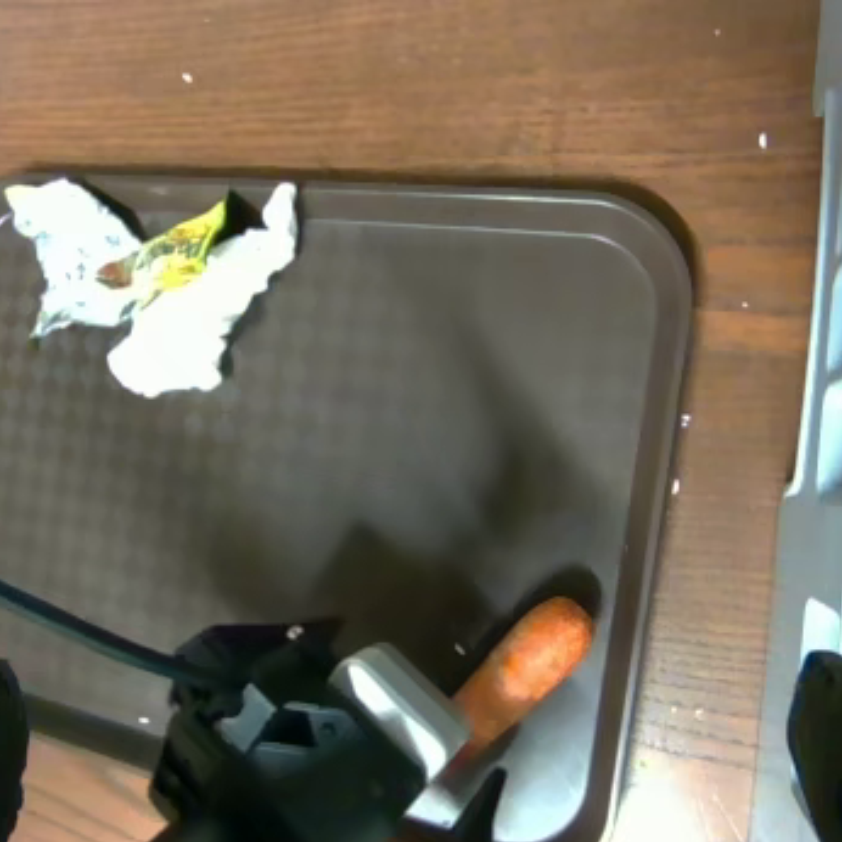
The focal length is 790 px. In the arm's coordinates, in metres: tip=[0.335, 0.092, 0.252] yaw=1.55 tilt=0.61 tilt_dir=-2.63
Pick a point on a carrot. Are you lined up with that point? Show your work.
Carrot: pixel (546, 646)
Where the gripper would land if lowered vertically: (593, 566)
Offset right in the picture ~ -0.016 m
Offset up in the picture ~ -0.031 m
Picture right, in the arm's axes = (cos(yaw), sin(yaw)) = (cos(1.55), sin(1.55)) = (0.021, 1.000)
Picture up, in the arm's axes = (-sin(yaw), cos(yaw)) = (-1.000, 0.021)
Move = offset right * picture right + offset up * picture up = -0.016 * (0.021, 1.000) + (-0.031) * (-1.000, 0.021) = (0.031, -0.017) m
New position = tip + move = (0.335, 0.092) + (0.031, -0.017) = (0.366, 0.075) m
Length of the move = sqrt(0.031**2 + (-0.017)**2) = 0.035 m
Lined up (within 0.02 m)? 0.035 >= 0.02, so no
